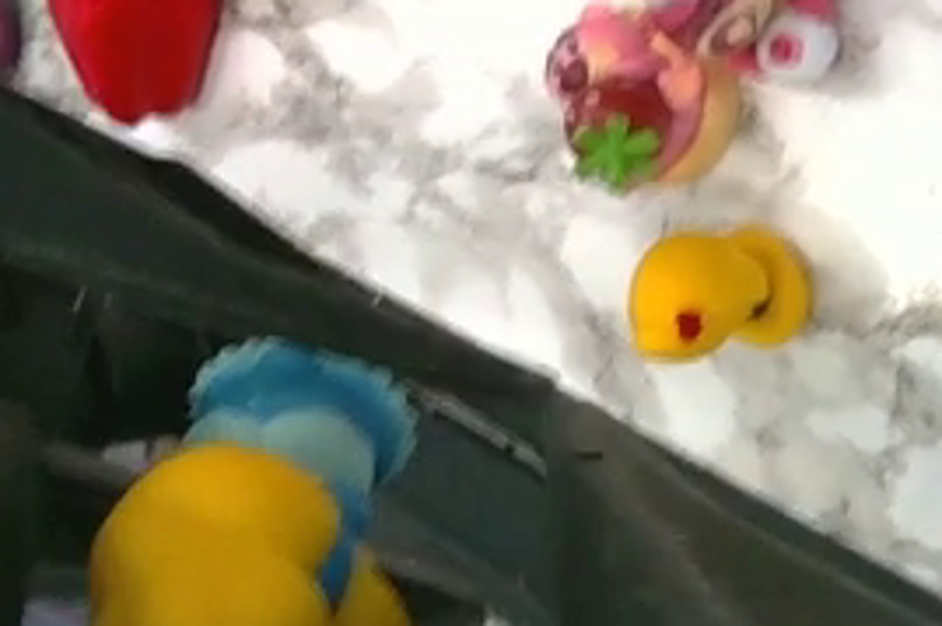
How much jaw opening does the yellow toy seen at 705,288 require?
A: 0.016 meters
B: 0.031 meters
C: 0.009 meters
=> B: 0.031 meters
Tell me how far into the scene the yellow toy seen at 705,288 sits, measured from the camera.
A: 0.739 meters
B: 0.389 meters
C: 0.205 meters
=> B: 0.389 meters
